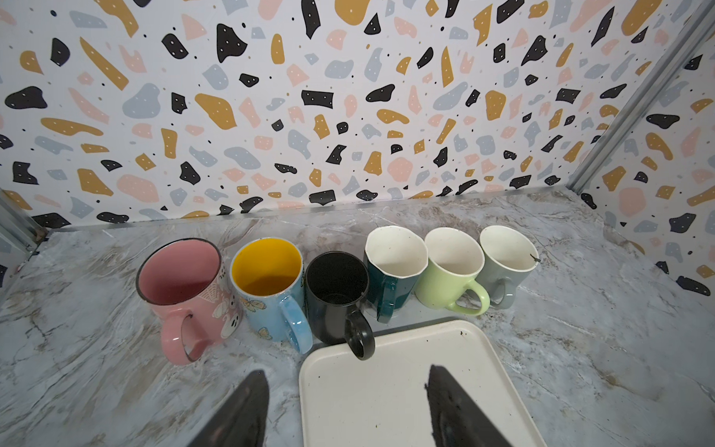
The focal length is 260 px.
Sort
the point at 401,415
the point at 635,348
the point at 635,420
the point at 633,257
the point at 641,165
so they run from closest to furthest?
the point at 401,415 < the point at 635,420 < the point at 635,348 < the point at 633,257 < the point at 641,165

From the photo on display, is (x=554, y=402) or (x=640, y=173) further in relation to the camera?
(x=640, y=173)

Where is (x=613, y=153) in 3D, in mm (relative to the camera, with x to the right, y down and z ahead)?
(605, -155, 652)

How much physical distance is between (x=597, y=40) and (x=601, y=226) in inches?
13.61

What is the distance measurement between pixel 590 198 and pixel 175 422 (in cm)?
95.4

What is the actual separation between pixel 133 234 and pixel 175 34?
322 mm

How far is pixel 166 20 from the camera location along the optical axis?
13.28 inches

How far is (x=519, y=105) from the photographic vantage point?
0.545m

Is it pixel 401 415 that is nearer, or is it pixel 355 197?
pixel 401 415

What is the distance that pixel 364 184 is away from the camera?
584mm

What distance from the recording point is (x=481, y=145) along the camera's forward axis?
588mm

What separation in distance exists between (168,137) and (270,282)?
0.285 meters

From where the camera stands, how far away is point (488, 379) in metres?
0.353

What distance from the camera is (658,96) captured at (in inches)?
22.45

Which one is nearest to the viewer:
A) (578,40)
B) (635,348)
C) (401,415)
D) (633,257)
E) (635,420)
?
(401,415)

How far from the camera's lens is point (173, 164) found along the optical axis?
0.454 metres

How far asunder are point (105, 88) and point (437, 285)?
0.527 metres

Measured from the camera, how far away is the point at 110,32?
0.330m

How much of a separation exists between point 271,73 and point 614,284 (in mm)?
681

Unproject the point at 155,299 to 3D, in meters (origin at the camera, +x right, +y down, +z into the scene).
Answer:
(-0.227, 0.080, 0.286)

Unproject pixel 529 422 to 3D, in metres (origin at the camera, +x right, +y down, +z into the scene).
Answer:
(0.208, 0.226, 0.317)

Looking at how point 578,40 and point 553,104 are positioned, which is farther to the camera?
point 553,104

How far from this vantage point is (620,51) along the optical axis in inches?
20.42
